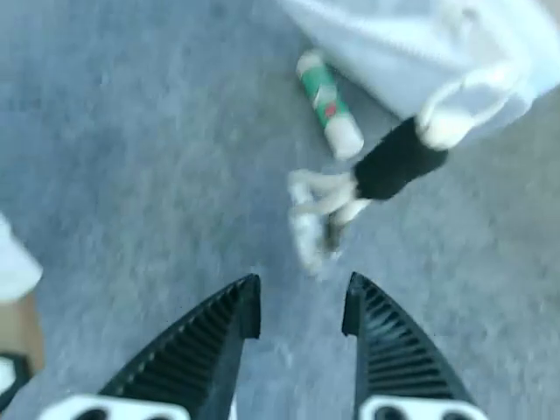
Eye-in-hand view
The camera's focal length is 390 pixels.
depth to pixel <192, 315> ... 4.2 inches
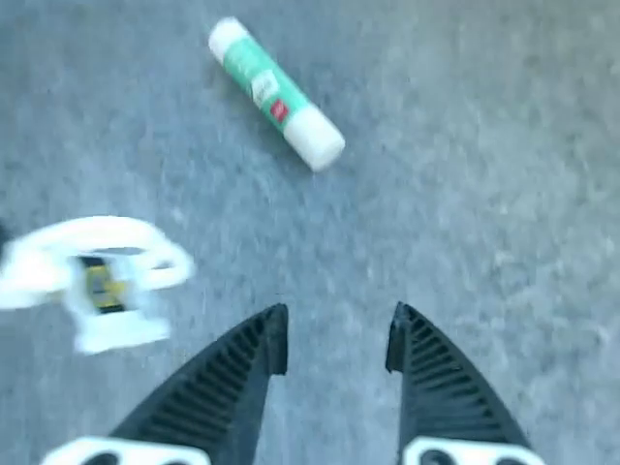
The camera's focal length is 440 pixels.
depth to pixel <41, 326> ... 8.2 inches
